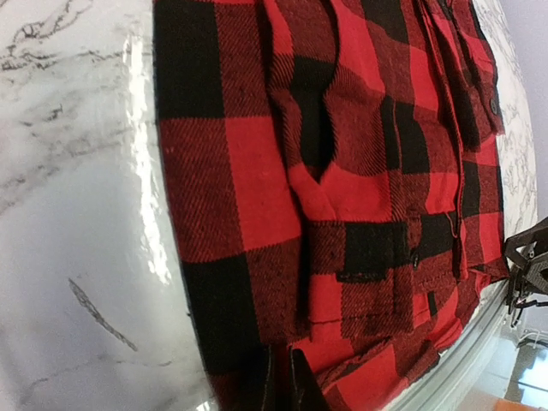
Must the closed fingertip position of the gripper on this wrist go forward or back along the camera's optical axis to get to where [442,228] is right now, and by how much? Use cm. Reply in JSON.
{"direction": "forward", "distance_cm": 3.6}

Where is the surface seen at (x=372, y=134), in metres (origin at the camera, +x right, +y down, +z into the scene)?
(0.035, -0.030, 0.104)

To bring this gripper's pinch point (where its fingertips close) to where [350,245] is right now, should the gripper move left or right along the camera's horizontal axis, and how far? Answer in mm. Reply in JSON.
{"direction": "right", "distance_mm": 22}

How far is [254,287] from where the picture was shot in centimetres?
8.7

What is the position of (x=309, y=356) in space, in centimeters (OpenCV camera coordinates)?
(1.2, 5.5, 10.1)

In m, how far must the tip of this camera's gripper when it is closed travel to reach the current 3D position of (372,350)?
0.051

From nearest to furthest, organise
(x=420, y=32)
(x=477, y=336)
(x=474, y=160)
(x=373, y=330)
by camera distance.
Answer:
(x=373, y=330) < (x=420, y=32) < (x=474, y=160) < (x=477, y=336)

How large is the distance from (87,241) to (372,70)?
118 mm

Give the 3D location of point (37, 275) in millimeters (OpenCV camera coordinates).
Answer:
(-65, 17, 58)

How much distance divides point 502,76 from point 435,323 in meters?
0.353

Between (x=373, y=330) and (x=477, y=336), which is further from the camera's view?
(x=477, y=336)

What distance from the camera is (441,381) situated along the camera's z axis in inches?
7.75

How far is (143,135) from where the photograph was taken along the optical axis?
0.073 metres

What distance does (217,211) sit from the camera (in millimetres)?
80

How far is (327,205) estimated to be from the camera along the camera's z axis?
0.091 m

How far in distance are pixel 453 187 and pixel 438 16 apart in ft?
0.360

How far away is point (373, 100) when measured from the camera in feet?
0.345

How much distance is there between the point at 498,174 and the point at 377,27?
0.179 meters

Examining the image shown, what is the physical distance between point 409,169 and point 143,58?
0.110 metres

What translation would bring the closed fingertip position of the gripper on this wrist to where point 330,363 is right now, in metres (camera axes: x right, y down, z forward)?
(0.021, 0.010, 0.015)

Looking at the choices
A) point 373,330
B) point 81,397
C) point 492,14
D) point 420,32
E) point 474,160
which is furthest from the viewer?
point 492,14

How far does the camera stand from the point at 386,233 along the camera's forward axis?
0.095 meters

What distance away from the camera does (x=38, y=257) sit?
5.8 cm

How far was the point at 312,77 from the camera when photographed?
3.46 inches

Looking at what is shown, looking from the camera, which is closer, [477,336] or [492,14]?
[477,336]

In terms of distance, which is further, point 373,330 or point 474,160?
point 474,160

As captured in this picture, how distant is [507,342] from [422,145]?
0.498m
